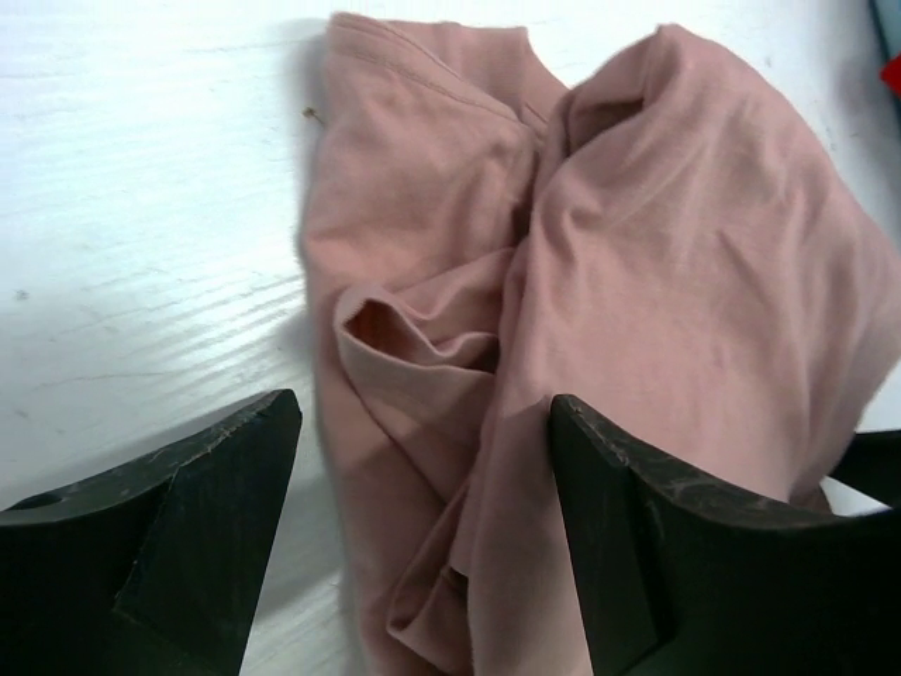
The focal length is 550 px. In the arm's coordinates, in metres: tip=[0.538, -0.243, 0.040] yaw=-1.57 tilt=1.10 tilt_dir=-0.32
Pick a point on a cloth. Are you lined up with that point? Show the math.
Cloth: at (642, 242)
Going straight down, the gripper lands at: (404, 405)
Offset right in the image ≈ 0.069 m
Offset up in the image ≈ 0.051 m
Image right, in the arm's axes = (cos(yaw), sin(yaw)) = (cos(-1.57), sin(-1.57)) = (0.001, -1.000)
Image up, in the arm's axes = (-sin(yaw), cos(yaw)) = (1.000, 0.001)
Move = offset right × image right + offset up × image up = 0.069 × (0.001, -1.000) + 0.051 × (1.000, 0.001) = (0.051, -0.069) m
Goal = tip + move = (0.538, -0.243) + (0.051, -0.069) = (0.589, -0.312) m
Length of the move = √(0.051² + (-0.069)²) = 0.086 m
Lined up (within 0.02 m)? 0.086 ≥ 0.02, so no
